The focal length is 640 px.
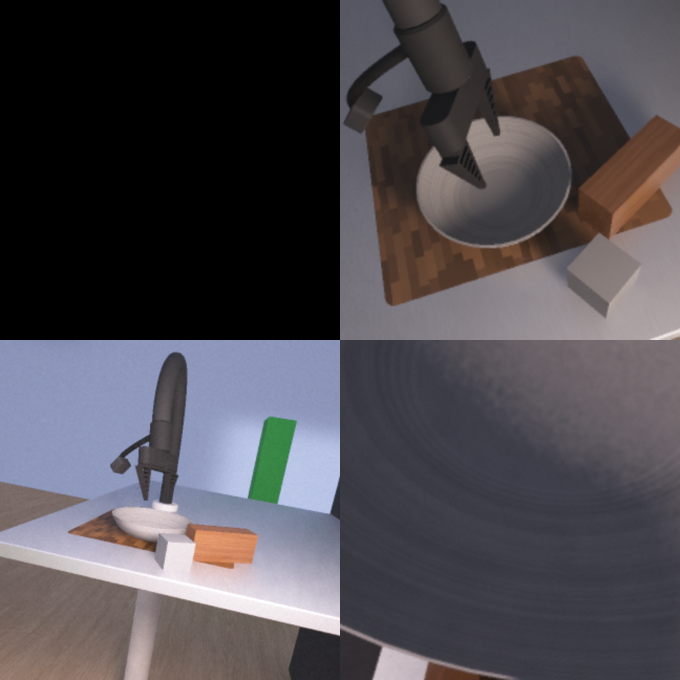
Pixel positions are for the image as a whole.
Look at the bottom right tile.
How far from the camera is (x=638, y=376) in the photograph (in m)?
0.170

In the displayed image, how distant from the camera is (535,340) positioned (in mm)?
165

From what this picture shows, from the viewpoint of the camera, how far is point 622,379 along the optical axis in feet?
0.562

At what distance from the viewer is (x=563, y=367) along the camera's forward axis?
0.171m

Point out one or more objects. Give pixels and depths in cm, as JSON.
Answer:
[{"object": "bowl", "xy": [543, 422], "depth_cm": 18.9}]

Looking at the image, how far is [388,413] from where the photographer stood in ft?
0.638

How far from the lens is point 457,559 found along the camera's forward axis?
0.230 meters

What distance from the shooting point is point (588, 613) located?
230 millimetres

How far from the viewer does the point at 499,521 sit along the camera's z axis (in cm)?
22.5
